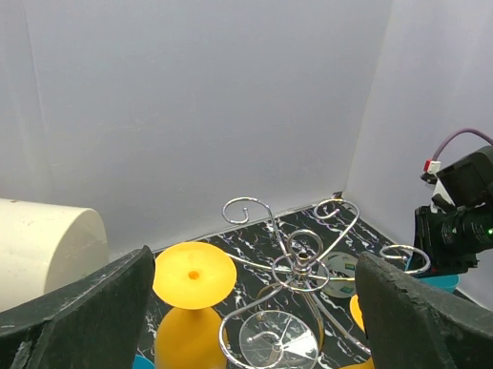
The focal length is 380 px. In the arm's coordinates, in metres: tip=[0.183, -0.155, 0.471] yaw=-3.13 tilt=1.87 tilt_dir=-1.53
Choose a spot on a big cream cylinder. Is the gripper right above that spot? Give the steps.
Big cream cylinder: pixel (23, 250)
Where the gripper would land: below the picture
Offset right in the picture ≈ -0.275 m
Offset up in the picture ≈ 0.248 m
Picture right, in the arm's axes = (cos(yaw), sin(yaw)) = (cos(-3.13), sin(-3.13)) = (-1.000, -0.012)
Picture up, in the arm's axes = (-sin(yaw), cos(yaw)) = (0.012, -1.000)
Move = offset right · picture right + offset up · picture up = -0.275 · (-1.000, -0.012) + 0.248 · (0.012, -1.000) = (0.278, -0.245) m
Goal = tip + move = (0.183, -0.155) + (0.278, -0.245) = (0.461, -0.400) m
Length of the move = √(0.278² + (-0.245)²) = 0.371 m
Lined up (within 0.02 m)? 0.371 ≥ 0.02, so no
